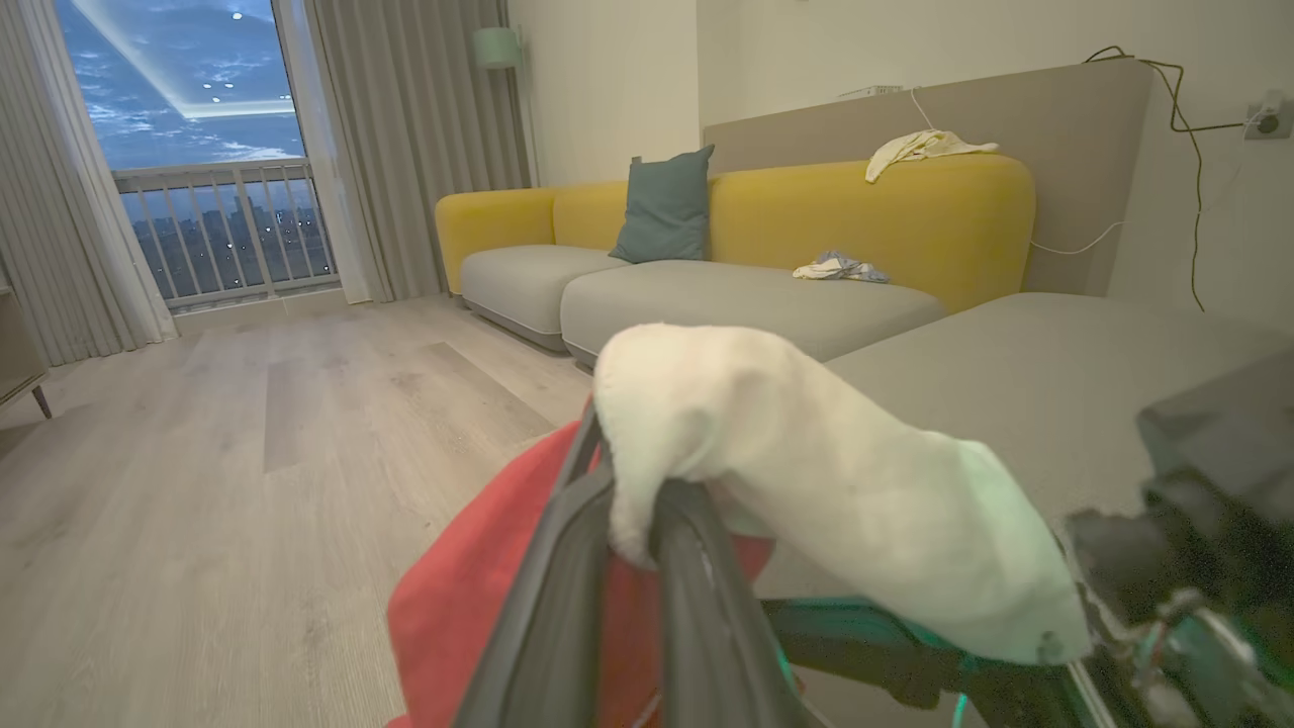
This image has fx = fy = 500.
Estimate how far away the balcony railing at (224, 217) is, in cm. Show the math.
Physical size: about 85.2 cm
Edge pixels: (217, 164), (235, 298)
Size in pixels = sqrt((235 - 217)^2 + (298 - 164)^2) = 135 px
Depth = focal length * physical size / size in pixels = 500 * 85.2 / 135 = 315.6 cm
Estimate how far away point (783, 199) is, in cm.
169.8
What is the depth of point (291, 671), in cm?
71.9
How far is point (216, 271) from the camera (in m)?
3.097
